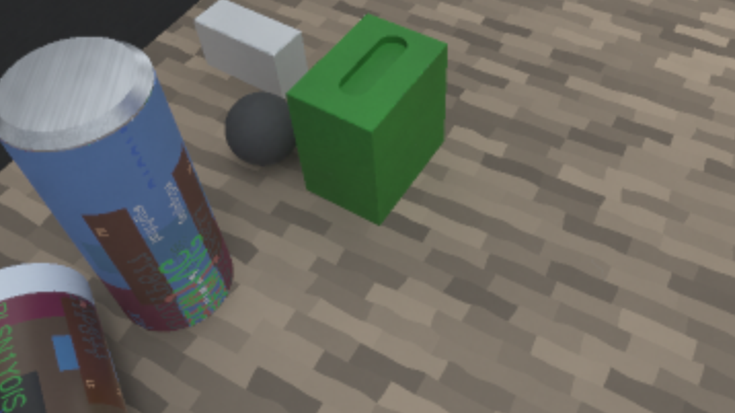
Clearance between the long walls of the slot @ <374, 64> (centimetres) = 1.5 centimeters
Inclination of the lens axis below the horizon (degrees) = 54°
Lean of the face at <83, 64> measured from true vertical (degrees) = 90°
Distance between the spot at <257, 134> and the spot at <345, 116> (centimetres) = 6.9 centimeters
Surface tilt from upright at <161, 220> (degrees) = 0°
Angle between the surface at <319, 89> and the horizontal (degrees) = 0°
